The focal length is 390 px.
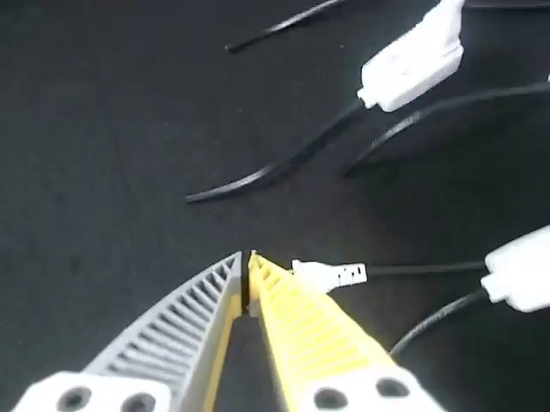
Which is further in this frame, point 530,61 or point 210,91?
point 210,91

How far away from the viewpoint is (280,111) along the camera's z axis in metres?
0.249

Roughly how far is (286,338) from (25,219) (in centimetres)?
26.2

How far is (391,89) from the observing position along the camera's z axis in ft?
0.706

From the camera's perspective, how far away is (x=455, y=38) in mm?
203

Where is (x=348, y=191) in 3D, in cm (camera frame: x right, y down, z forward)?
(4.8, -0.6, 22.6)

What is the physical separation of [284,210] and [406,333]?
0.306ft

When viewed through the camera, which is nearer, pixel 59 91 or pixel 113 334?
pixel 113 334

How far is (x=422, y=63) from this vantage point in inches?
8.35

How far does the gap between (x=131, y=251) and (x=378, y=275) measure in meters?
0.154

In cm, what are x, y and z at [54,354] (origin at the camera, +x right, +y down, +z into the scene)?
(-13.7, 10.0, 25.4)

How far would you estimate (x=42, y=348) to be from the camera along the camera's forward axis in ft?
0.846

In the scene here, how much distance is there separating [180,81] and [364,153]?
0.138 m

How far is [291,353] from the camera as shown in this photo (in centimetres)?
8.6

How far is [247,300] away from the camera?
122 millimetres

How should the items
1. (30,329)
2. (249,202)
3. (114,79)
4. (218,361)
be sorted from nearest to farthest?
(218,361) < (249,202) < (30,329) < (114,79)

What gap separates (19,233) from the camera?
281mm

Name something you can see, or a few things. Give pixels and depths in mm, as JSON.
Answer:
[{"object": "small white plug", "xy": [331, 275], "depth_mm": 209}]
